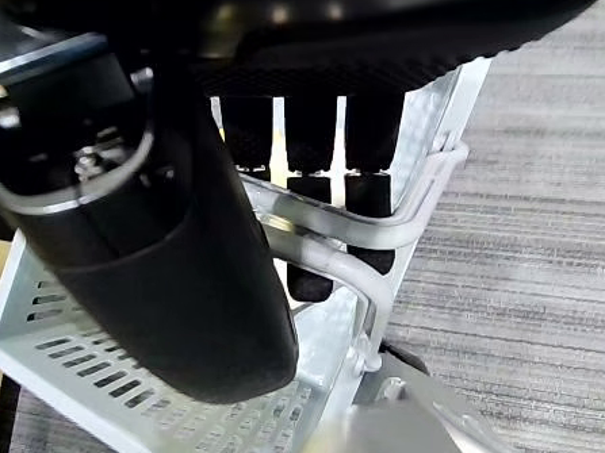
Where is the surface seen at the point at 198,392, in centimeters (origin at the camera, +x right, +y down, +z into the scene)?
(-2.0, 3.2, 7.7)

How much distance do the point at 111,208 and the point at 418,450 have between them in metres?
0.162

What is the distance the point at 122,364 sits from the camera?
1.019 feet

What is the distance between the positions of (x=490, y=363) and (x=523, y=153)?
0.292m

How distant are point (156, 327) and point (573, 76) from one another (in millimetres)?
708

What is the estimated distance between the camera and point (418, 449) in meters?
0.166

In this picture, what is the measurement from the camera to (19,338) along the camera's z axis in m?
0.295

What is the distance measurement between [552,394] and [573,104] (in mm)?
392

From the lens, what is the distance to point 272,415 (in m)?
0.312

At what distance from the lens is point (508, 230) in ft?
1.900

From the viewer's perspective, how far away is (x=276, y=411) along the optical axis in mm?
319

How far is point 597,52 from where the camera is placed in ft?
1.965

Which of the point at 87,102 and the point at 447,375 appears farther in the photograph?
the point at 447,375

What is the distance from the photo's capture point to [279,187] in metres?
0.102

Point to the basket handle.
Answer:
(390,230)

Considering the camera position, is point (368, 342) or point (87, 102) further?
point (368, 342)

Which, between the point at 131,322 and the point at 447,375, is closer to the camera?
the point at 131,322

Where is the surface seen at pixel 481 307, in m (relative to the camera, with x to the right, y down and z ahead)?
(0.241, 0.110, 0.569)
